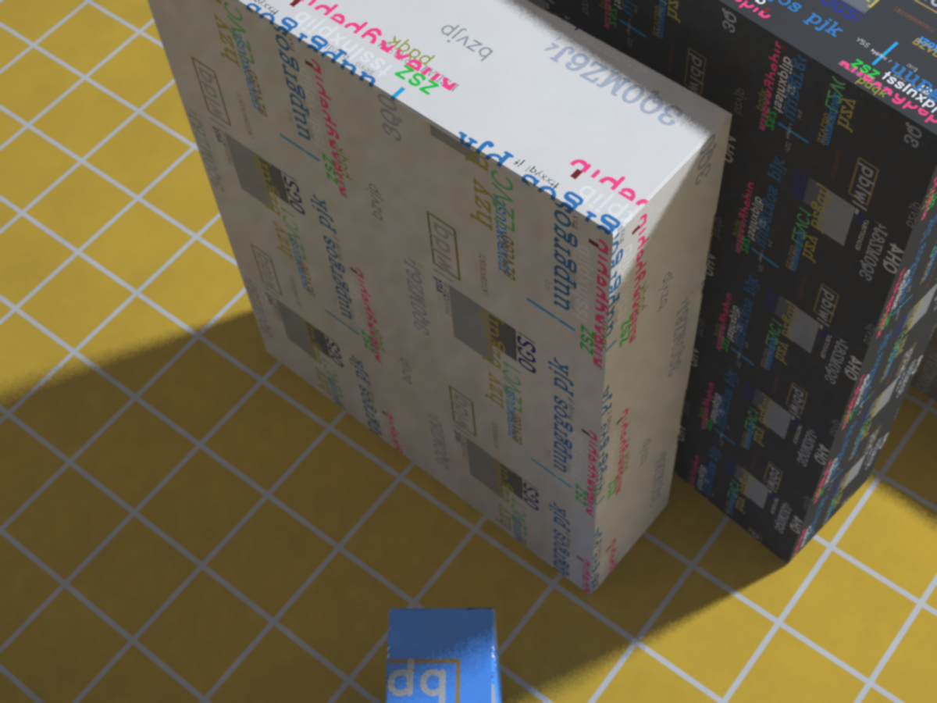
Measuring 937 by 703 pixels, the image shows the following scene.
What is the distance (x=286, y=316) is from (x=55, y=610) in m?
0.162

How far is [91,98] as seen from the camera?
0.747 m

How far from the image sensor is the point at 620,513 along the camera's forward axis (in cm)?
54.0

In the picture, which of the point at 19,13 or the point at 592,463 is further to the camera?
the point at 19,13

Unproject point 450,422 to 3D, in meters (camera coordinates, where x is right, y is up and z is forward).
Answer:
(-0.007, -0.028, 0.547)

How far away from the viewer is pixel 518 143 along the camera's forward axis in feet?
1.247

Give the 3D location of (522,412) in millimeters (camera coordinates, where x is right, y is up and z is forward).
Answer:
(20, -22, 488)

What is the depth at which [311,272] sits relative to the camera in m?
0.535

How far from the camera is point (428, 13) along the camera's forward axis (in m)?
0.409

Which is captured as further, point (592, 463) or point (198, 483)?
point (198, 483)

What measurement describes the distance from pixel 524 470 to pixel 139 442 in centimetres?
20.2

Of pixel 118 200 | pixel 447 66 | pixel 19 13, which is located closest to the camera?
pixel 447 66

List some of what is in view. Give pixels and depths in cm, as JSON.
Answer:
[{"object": "box", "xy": [468, 240], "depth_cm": 42.2}]

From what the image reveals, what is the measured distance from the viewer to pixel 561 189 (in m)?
0.371

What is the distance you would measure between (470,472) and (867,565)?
0.572 ft

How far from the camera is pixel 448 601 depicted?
1.908ft

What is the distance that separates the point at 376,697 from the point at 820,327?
244 mm

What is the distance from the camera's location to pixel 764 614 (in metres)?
0.571
